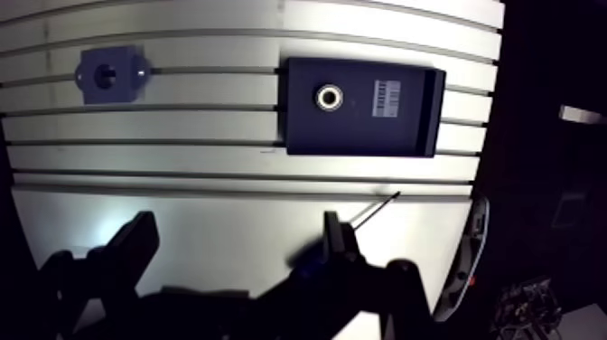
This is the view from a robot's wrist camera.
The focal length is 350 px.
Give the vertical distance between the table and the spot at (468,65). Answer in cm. 0.0 cm
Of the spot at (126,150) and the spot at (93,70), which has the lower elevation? the spot at (126,150)
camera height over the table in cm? 45.4 cm
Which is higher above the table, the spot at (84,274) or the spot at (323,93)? the spot at (84,274)
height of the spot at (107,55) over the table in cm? 2.5 cm
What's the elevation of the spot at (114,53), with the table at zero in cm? 2.5 cm
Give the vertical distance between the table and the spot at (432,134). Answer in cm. 2.7 cm
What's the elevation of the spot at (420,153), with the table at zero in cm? 1.9 cm
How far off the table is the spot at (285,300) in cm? 37.9 cm
